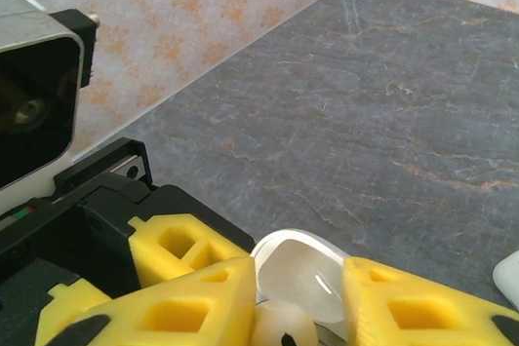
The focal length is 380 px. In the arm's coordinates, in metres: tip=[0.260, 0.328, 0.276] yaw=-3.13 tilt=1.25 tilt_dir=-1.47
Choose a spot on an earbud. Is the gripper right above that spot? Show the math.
Earbud: pixel (284, 339)
Where the gripper would land: (307, 288)
Gap right in the picture ≈ -0.001 m
Gap up in the picture ≈ -0.016 m
Picture right, in the arm's axes = (cos(yaw), sin(yaw)) = (cos(-3.13), sin(-3.13)) = (-1.000, -0.012)
Picture up, in the arm's axes = (-sin(yaw), cos(yaw)) = (0.012, -1.000)
Move = gap right * picture right + gap up * picture up = -0.001 * (-1.000, -0.012) + (-0.016) * (0.012, -1.000) = (0.001, 0.016) m
Goal = tip + move = (0.260, 0.328) + (0.001, 0.016) = (0.261, 0.344) m
Length of the move = sqrt(0.001^2 + 0.016^2) = 0.016 m
Lined up (within 0.02 m)? 0.016 < 0.02, so yes
